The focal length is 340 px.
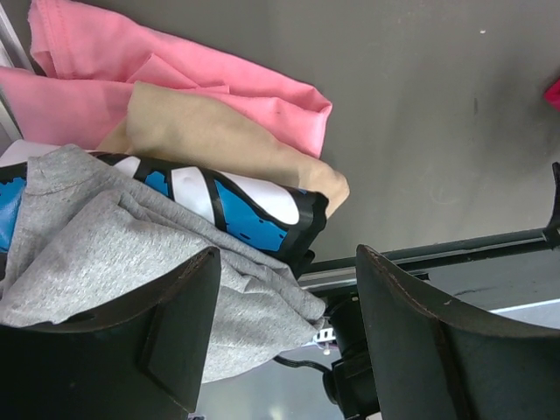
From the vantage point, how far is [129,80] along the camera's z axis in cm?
22.2

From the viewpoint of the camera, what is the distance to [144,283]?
0.675 feet

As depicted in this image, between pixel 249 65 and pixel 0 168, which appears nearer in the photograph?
pixel 0 168

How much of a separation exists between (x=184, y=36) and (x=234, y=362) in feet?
0.790

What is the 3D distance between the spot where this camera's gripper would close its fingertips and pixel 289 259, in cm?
11.5

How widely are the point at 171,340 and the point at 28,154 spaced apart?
0.541 feet

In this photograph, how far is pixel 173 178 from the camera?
8.07 inches

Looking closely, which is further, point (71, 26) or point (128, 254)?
point (71, 26)

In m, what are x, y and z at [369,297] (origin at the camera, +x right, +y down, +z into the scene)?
(0.030, 0.031, 0.122)

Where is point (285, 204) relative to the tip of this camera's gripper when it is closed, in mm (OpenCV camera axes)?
(0, -23, 72)

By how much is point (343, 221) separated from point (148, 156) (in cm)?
20.7

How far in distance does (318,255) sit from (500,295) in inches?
11.63

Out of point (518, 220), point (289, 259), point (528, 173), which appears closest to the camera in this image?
point (289, 259)

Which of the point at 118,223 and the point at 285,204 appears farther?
the point at 285,204

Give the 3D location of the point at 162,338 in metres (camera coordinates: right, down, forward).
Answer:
(-0.030, 0.031, 0.083)

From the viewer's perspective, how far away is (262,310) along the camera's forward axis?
9.24 inches

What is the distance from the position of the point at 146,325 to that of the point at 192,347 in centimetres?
3.8

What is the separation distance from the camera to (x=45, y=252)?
178mm

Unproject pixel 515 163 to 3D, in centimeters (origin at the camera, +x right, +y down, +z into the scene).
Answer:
(23.2, -4.8, 33.9)

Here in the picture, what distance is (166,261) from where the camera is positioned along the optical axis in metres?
0.190

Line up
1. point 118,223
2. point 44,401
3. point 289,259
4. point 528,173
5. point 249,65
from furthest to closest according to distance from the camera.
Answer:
point 528,173, point 289,259, point 249,65, point 118,223, point 44,401

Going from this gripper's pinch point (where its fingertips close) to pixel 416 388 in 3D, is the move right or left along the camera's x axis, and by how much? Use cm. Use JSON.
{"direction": "right", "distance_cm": 3.0}

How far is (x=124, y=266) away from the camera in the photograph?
0.181 metres

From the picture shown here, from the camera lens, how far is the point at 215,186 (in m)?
0.211

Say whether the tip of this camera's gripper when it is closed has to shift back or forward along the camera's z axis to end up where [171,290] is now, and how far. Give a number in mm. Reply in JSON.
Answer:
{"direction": "back", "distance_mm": 54}

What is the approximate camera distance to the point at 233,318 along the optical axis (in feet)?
0.785

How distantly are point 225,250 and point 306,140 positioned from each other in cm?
10.1
